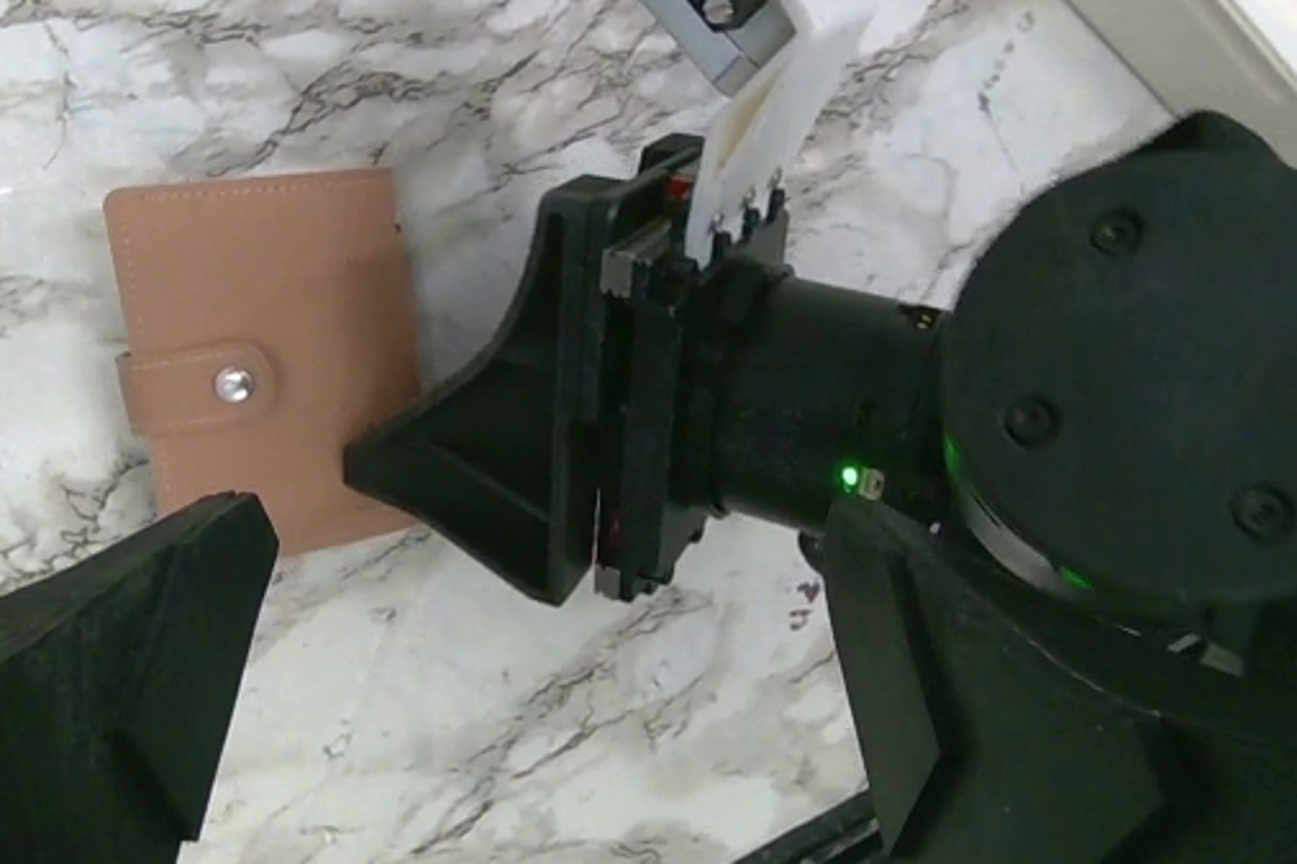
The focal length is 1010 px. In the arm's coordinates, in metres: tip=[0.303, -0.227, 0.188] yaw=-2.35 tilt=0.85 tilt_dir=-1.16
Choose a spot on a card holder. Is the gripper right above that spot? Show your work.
Card holder: pixel (262, 285)
Spot straight below the gripper: (351, 404)
Offset right in the image: about -0.027 m
Offset up in the image: about 0.036 m
Image right, in the arm's axes = (cos(yaw), sin(yaw)) = (cos(-2.35), sin(-2.35)) = (-0.703, -0.711)
Image up, in the arm's axes = (-sin(yaw), cos(yaw)) = (0.711, -0.703)
Move = offset right * image right + offset up * image up = -0.027 * (-0.703, -0.711) + 0.036 * (0.711, -0.703) = (0.045, -0.006) m
Target = tip + move = (0.303, -0.227) + (0.045, -0.006) = (0.348, -0.233) m
Distance to move = sqrt(0.045^2 + (-0.006)^2) = 0.045 m
Lined up (within 0.02 m)? 0.045 >= 0.02, so no
